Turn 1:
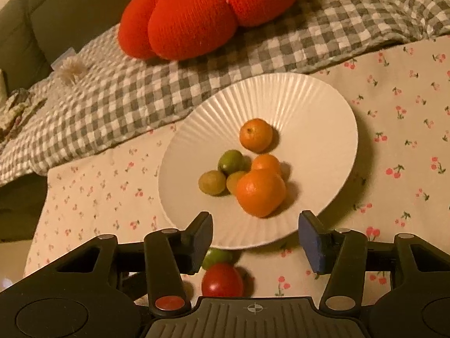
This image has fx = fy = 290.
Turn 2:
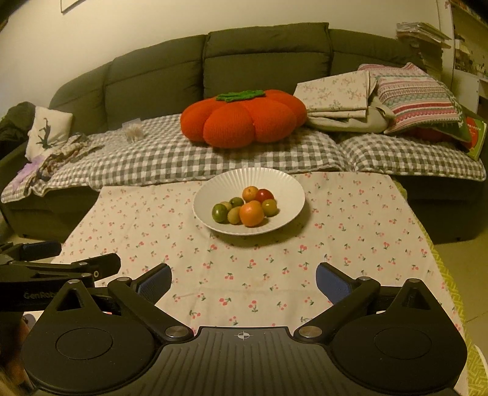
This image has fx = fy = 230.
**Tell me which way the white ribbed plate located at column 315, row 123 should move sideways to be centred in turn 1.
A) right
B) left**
B)

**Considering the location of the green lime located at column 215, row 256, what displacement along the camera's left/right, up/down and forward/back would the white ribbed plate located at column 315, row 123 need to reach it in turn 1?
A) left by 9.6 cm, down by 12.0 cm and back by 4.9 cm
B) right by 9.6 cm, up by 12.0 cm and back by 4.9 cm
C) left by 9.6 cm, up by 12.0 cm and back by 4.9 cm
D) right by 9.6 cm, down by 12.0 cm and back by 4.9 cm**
A)

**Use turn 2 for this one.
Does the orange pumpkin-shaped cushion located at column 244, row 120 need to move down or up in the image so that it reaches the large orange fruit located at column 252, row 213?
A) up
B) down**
B)

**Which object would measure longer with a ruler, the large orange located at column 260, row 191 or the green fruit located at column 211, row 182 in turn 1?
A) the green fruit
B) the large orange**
B)

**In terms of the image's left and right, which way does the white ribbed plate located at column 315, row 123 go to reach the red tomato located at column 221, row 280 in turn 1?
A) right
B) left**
B)

